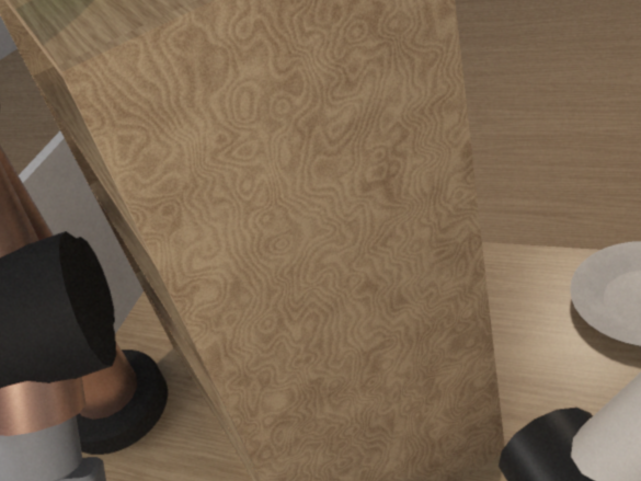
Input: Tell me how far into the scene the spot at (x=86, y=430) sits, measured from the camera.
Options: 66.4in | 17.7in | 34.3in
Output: 34.3in
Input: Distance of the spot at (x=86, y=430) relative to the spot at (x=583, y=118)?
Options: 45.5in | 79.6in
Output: 79.6in
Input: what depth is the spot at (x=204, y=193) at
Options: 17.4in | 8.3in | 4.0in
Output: 17.4in
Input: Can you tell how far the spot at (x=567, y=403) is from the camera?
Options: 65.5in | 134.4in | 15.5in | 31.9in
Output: 31.9in
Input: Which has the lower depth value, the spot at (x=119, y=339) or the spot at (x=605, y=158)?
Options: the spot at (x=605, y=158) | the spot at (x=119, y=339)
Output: the spot at (x=119, y=339)
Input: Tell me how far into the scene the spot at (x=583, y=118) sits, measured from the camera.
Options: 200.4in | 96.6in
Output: 96.6in
